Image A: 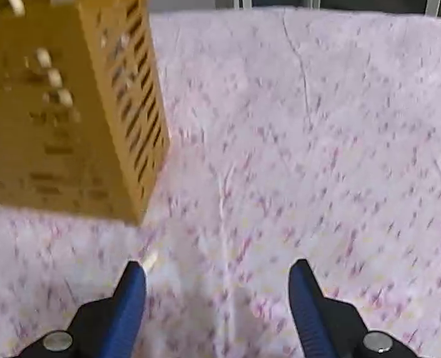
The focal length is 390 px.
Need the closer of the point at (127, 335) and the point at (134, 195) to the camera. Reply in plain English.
I'd say the point at (127, 335).
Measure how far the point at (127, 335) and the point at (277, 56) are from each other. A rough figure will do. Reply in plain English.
My estimate is 284 millimeters.
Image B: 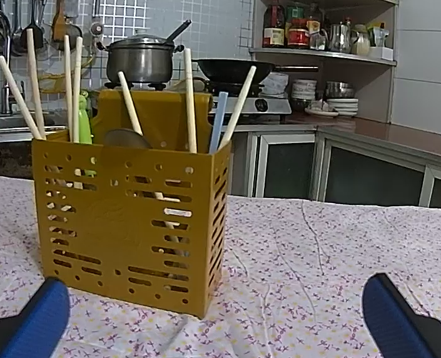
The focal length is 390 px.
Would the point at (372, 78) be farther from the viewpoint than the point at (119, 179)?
yes
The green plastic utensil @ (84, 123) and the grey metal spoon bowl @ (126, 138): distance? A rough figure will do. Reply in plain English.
About 99 millimeters, straight-line.
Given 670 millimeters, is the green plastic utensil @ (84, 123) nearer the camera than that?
yes
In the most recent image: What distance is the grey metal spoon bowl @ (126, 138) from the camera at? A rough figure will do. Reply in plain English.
Roughly 264 millimeters.
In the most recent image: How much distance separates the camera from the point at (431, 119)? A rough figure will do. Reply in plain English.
Close to 1597 millimeters.
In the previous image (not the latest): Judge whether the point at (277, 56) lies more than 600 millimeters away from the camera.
no
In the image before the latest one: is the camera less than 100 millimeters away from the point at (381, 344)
yes
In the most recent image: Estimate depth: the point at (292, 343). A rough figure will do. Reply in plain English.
260 millimeters.
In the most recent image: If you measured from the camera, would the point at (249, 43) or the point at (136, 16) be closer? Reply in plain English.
The point at (136, 16) is nearer.
